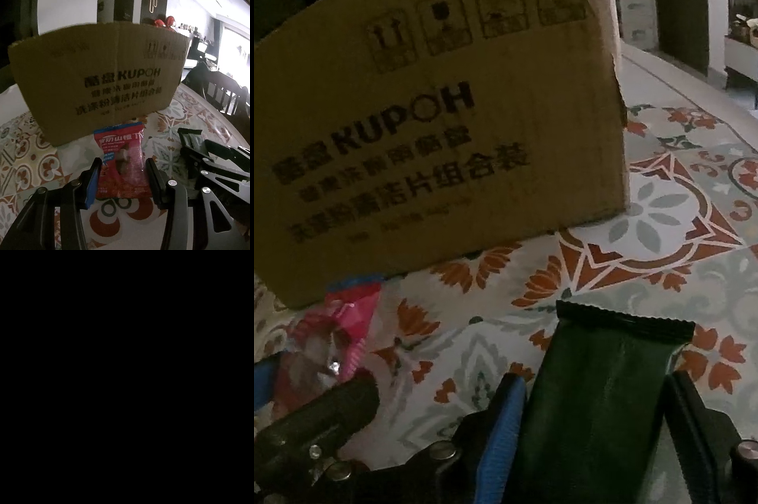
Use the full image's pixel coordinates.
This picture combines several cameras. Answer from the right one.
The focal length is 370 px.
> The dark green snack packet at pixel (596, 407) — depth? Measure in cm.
Its depth is about 10 centimeters.
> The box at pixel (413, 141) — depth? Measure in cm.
Its depth is about 15 centimeters.
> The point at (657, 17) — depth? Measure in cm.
Its depth is about 260 centimeters.
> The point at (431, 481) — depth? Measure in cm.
Its depth is about 7 centimeters.
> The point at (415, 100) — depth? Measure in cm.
Its depth is about 14 centimeters.
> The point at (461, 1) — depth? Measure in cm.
Its depth is about 11 centimeters.
